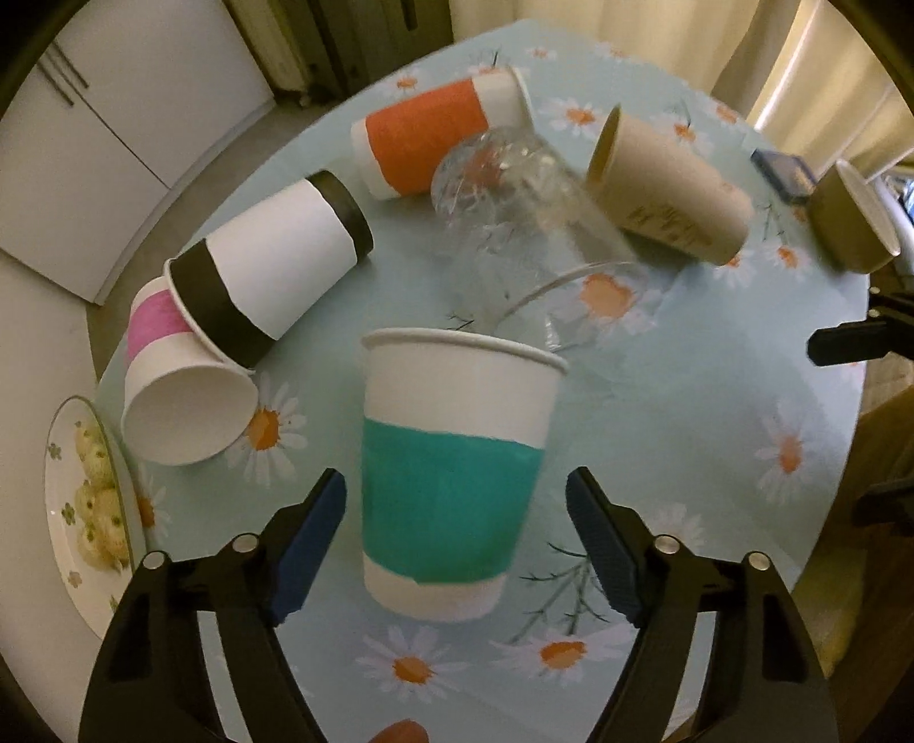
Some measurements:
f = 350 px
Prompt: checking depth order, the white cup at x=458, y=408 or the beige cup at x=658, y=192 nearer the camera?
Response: The white cup

